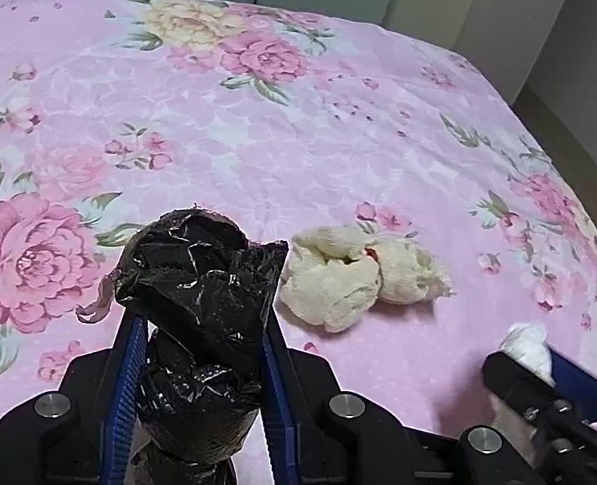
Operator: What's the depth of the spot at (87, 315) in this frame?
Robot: 19.5 cm
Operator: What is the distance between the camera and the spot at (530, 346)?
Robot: 19.7 cm
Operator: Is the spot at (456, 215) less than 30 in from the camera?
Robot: yes
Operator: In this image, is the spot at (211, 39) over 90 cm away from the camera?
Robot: no
